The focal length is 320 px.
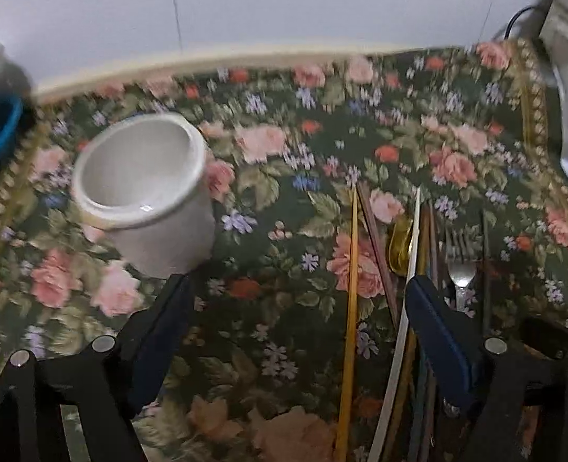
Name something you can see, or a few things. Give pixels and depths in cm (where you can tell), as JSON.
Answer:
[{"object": "white ceramic crock", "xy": [145, 192]}, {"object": "dark green floral tablecloth", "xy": [276, 150], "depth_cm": 31.7}, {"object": "long yellow chopstick", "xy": [350, 276], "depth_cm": 24.6}]

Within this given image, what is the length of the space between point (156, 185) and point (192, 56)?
8.58 inches

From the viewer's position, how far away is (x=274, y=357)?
8.42 inches

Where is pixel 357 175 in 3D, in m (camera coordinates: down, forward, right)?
(-0.054, 0.304, 0.071)

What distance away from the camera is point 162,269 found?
0.228m

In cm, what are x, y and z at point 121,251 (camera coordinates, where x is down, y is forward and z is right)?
(1.7, 20.6, -11.3)

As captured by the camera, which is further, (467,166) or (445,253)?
(467,166)

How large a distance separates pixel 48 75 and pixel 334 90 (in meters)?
0.398

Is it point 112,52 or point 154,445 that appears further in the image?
point 112,52

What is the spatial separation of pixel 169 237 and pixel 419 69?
1.208ft

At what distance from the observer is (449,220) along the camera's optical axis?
0.270 meters

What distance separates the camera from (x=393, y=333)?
0.223m

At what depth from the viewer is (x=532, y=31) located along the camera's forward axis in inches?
13.00

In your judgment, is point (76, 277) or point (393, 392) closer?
point (393, 392)

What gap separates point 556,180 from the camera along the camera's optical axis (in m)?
0.313

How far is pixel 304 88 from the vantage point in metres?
0.367

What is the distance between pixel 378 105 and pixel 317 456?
0.376 metres

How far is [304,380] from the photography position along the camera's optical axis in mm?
205
